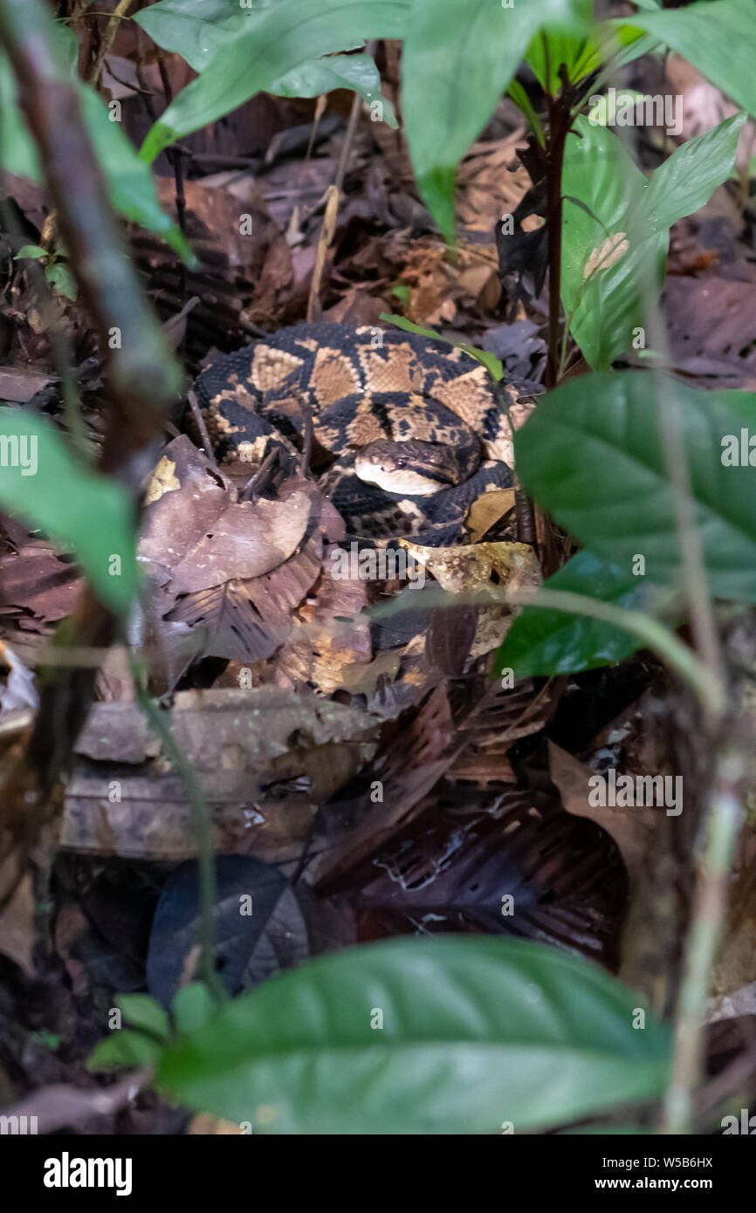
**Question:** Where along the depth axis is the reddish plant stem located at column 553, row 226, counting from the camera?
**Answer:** Roughly 0.930 m.

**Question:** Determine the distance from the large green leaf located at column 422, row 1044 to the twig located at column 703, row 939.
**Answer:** I'd say 0.137 m.

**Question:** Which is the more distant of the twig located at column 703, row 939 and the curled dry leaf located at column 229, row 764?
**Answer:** The curled dry leaf, I'd say.

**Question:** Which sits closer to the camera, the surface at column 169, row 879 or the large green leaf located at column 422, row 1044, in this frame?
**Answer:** That's the large green leaf located at column 422, row 1044.

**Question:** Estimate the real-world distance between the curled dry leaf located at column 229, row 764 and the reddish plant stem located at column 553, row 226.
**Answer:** Around 0.461 m.

